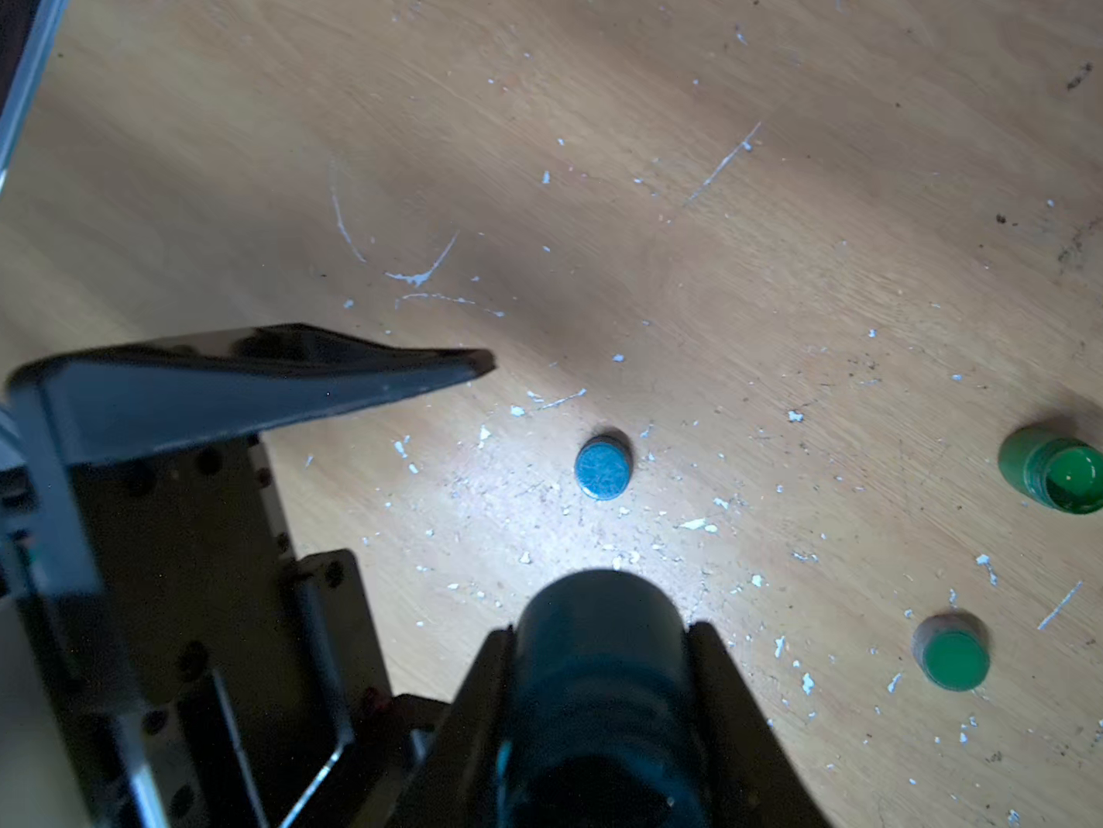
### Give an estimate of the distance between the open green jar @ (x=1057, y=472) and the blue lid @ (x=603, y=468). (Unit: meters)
0.218 m

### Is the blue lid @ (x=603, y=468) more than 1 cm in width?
yes

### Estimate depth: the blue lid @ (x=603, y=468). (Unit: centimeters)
30.0 cm

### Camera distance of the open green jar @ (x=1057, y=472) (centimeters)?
24.3 cm

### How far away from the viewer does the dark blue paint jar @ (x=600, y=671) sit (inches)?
2.8 in

